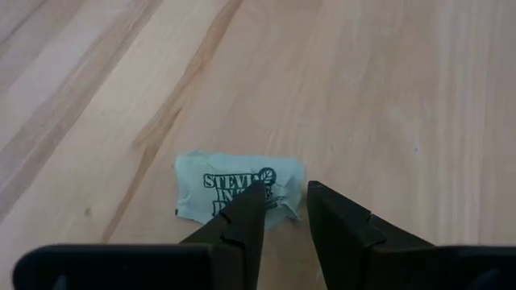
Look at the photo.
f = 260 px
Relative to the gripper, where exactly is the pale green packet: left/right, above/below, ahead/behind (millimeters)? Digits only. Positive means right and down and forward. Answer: (-29, -4, +4)
